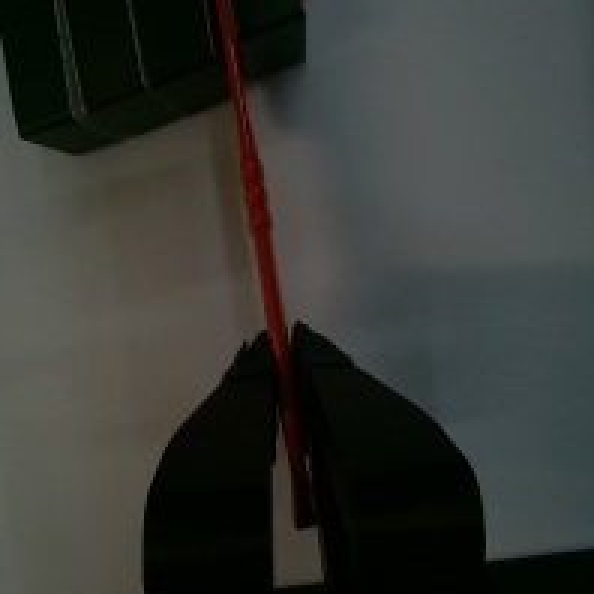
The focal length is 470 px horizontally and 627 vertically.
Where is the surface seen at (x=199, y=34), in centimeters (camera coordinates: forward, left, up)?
(12.3, 2.6, 5.2)

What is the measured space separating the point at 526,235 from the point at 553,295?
1.8 cm

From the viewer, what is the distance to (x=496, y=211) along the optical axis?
0.163 metres

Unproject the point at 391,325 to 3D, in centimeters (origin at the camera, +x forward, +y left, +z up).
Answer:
(16.9, -3.3, -0.8)

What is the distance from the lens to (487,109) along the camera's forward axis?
0.526ft

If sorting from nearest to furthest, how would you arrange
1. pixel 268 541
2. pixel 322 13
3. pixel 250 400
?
pixel 268 541
pixel 250 400
pixel 322 13

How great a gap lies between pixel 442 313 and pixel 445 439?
0.089m

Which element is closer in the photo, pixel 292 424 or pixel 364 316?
pixel 292 424

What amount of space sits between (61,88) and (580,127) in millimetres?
162

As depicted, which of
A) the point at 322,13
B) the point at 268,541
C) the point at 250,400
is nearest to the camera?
the point at 268,541

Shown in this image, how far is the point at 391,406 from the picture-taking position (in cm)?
9.3

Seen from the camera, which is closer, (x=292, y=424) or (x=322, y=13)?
(x=292, y=424)

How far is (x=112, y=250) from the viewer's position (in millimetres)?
172

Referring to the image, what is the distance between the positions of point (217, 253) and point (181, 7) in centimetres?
6.6

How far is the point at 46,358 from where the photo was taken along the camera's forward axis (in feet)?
0.583

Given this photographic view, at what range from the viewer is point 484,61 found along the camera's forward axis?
159mm

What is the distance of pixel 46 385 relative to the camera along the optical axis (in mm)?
179

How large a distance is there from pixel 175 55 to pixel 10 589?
0.178m

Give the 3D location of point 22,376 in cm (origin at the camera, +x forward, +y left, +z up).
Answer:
(17.9, 10.9, -2.4)

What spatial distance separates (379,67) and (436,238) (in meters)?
0.048

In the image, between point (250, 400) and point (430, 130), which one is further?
point (430, 130)

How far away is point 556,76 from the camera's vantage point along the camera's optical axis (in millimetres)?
158

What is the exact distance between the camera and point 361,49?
0.528 feet
